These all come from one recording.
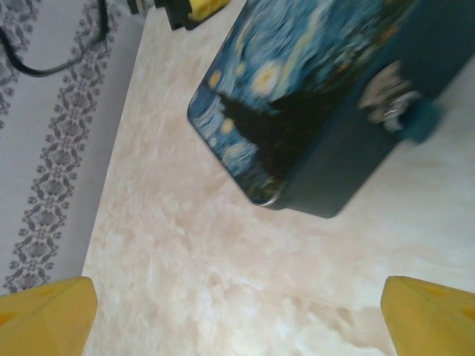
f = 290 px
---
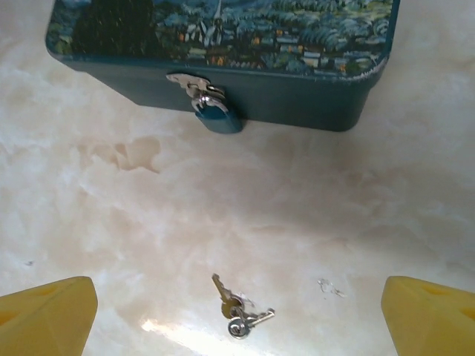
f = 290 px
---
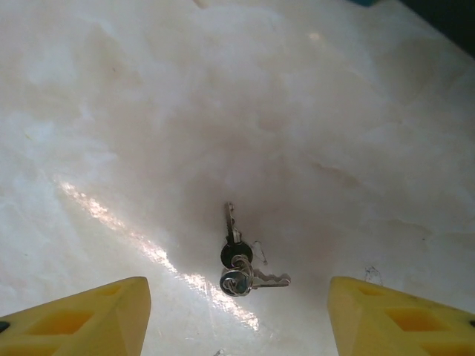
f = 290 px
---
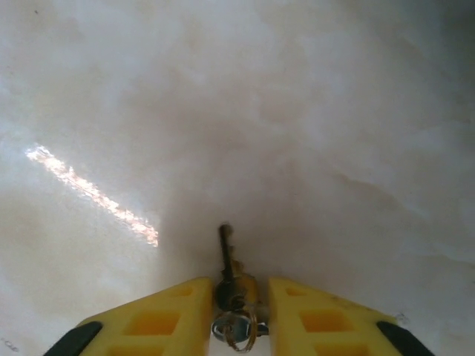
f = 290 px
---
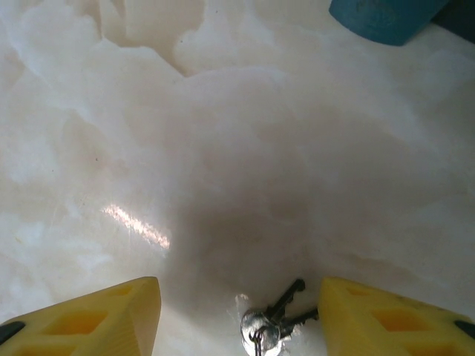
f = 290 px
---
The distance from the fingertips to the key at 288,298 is 1.9 centimeters.
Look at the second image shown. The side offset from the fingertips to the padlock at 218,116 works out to 1.2 centimeters to the left.
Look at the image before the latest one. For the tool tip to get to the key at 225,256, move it 0.4 centimeters to the left, 1.2 centimeters up and 0.3 centimeters forward.
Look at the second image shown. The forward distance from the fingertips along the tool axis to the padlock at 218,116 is 10.8 centimeters.
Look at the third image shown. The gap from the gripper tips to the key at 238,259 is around 3.4 centimeters.
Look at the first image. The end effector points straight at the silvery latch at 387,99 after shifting 7.7 centimeters to the right and 4.6 centimeters up.
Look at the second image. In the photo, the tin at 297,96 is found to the right of the gripper.
